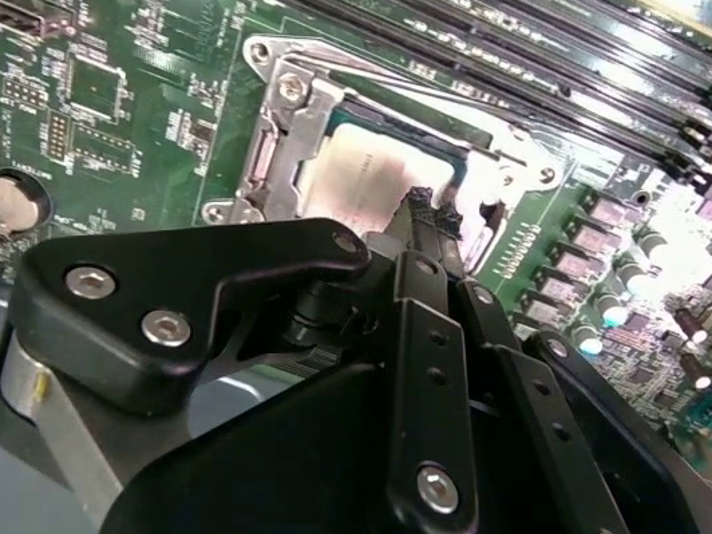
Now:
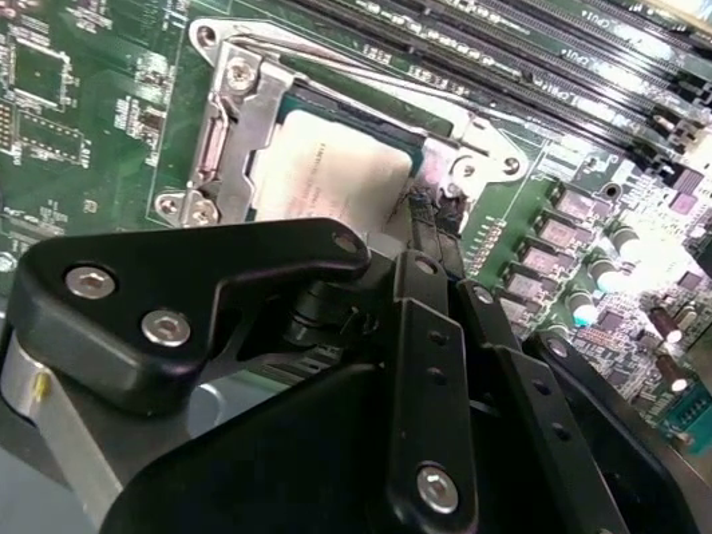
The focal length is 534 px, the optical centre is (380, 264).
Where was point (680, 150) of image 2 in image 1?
[709, 160]
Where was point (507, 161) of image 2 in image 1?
[543, 170]
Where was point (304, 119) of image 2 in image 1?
[352, 132]
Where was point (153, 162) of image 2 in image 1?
[201, 172]
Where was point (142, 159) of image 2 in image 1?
[191, 169]
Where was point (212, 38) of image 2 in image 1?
[265, 54]
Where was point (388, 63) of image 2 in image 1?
[433, 78]
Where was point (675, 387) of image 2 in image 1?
[698, 384]
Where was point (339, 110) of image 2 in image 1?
[385, 123]
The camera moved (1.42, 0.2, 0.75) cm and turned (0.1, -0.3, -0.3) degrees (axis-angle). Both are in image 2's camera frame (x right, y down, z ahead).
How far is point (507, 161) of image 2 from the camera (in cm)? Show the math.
Same point in image 1: (543, 170)
Lens distortion: small
With the camera's turn undone = (543, 170) rotated by (-0.1, 0.3, 0.3) degrees = (546, 172)
Parallax in x = 546 - 507 = 39 px
Pixels from centre = 546 - 380 = 166 px
Depth = (focal length · move right - pixels from centre · move ahead) / parallax = (534 · 1.42 - 166 · 0.75) / 39 = (758.28 - 124.5) / 39 = 633.78 / 39 = 16.3 cm
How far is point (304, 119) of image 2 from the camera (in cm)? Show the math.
Same point in image 1: (352, 132)
Lens distortion: small
With the camera's turn undone = (352, 132) rotated by (-0.1, 0.3, 0.3) degrees = (356, 133)
Parallax in x = 356 - 304 = 52 px
Pixels from centre = 356 - 380 = -24 px
Depth = (focal length · move right - pixels from centre · move ahead) / parallax = (534 · 1.42 - (-24) · 0.75) / 52 = (758.28 - (-18)) / 52 = 776.28 / 52 = 14.9 cm
